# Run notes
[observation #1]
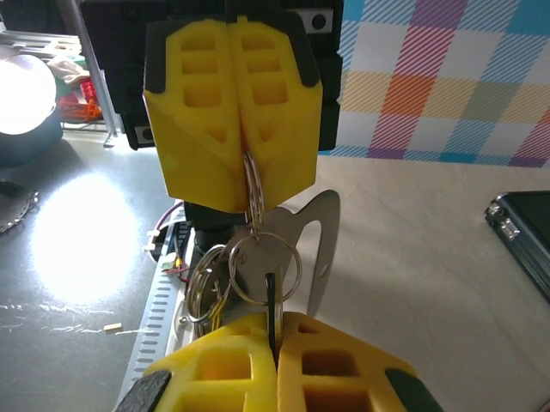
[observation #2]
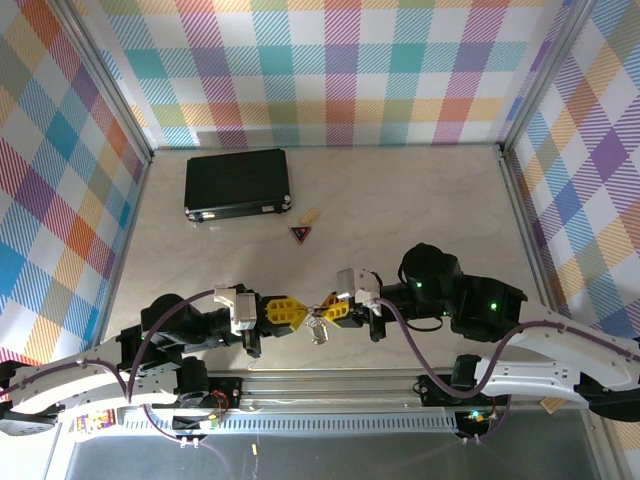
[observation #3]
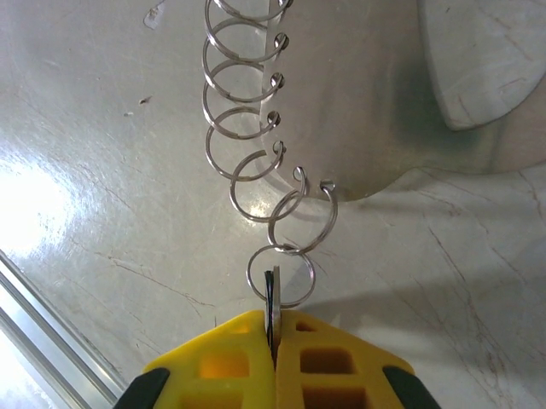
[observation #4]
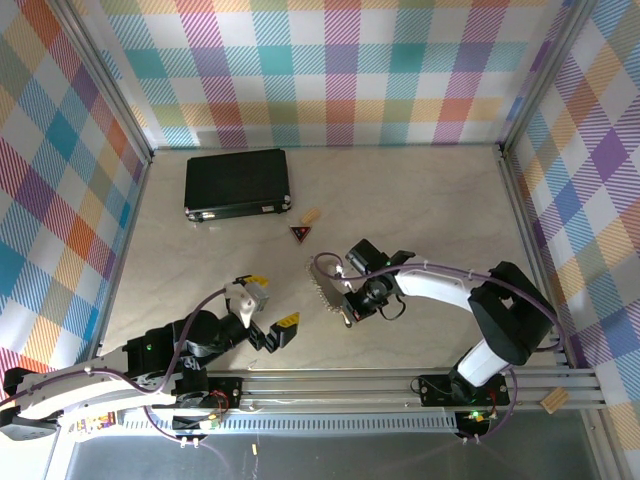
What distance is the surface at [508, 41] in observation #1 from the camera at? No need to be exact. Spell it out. sixty-one centimetres
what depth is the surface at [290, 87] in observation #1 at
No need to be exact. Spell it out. ten centimetres
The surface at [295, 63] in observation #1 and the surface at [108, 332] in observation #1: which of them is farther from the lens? the surface at [108, 332] in observation #1
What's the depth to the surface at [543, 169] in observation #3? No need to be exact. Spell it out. eight centimetres
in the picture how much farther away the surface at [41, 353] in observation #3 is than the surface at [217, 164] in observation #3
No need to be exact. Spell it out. nine centimetres
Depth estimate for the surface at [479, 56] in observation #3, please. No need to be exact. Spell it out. eight centimetres
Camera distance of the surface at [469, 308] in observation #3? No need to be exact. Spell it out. nine centimetres
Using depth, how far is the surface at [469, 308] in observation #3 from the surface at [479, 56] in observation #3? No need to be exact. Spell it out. six centimetres
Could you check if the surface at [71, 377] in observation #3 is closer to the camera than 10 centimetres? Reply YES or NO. NO
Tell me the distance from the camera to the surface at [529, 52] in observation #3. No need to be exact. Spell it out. seven centimetres
